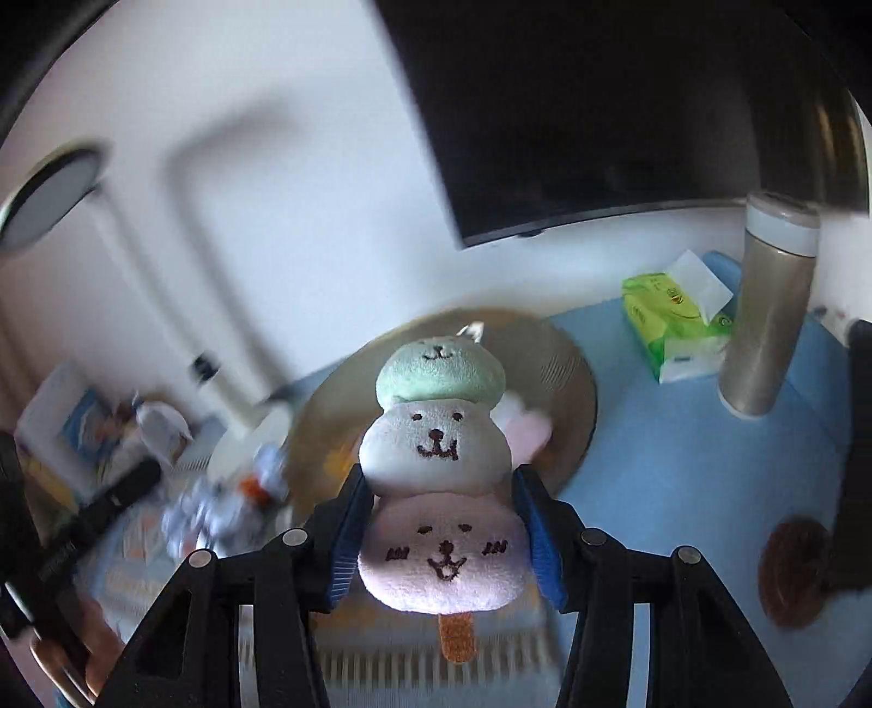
Suppose an object were set at the exact midpoint of the green tissue pack and the plush toy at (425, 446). Would it show up left of the green tissue pack in the image?
[A] no
[B] yes

[B] yes

If the photo were rotated 180 degrees, which side of the plush toy would the green tissue pack be on, right or left?
[A] left
[B] right

[A] left

If this photo were converted to a disparity image with closer points shown lighter, which would be lighter, the plush toy or the green tissue pack?
[A] the green tissue pack
[B] the plush toy

[B] the plush toy

